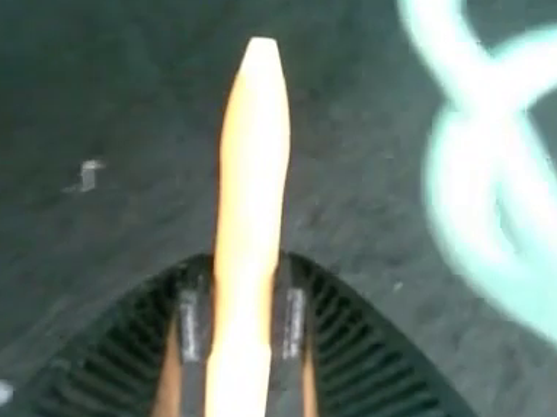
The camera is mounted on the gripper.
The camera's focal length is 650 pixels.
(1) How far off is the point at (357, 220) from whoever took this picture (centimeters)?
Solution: 17.2cm
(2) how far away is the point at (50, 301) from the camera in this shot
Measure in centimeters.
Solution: 16.4cm
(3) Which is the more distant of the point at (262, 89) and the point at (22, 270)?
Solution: the point at (22, 270)
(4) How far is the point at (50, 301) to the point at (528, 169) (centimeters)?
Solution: 13.0cm
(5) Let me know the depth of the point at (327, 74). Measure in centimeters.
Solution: 16.3cm
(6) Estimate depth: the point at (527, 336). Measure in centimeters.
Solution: 18.8cm
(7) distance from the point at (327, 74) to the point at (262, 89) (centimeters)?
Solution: 3.3cm
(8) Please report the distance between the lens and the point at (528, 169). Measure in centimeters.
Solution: 17.9cm
